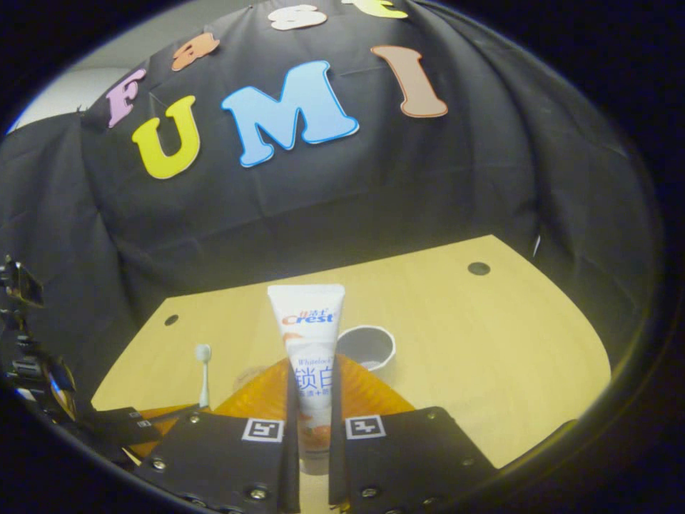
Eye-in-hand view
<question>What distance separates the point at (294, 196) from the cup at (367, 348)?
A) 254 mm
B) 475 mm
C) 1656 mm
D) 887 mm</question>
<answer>B) 475 mm</answer>
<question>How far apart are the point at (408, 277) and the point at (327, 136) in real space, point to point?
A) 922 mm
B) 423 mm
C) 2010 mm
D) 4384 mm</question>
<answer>B) 423 mm</answer>
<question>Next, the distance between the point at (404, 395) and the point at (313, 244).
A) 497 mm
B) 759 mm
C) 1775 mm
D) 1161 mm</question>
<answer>A) 497 mm</answer>
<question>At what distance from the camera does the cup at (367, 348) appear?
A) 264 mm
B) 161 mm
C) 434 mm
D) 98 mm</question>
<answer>A) 264 mm</answer>
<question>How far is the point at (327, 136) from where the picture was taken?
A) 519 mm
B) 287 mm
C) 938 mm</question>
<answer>A) 519 mm</answer>
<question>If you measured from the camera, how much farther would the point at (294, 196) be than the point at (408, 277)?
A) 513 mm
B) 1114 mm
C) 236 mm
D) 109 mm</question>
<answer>D) 109 mm</answer>
